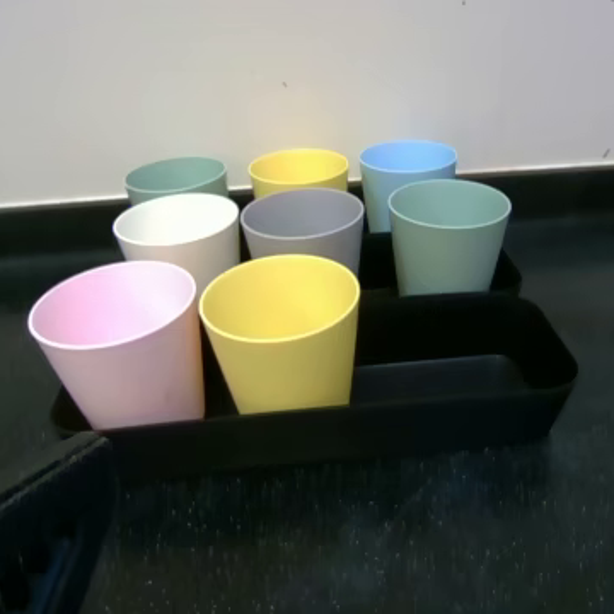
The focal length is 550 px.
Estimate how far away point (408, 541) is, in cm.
24.6
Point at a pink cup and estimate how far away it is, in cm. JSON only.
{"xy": [111, 323], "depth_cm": 28.7}
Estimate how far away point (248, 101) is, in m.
0.451
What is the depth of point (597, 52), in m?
0.445
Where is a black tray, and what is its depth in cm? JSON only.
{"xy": [464, 376], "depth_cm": 33.4}
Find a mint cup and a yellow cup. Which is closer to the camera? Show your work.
Mint cup: pixel (449, 212), depth ≈ 37.1 cm
Yellow cup: pixel (278, 304), depth ≈ 29.3 cm
Comparison: 29.3 < 37.1
Answer: yellow cup
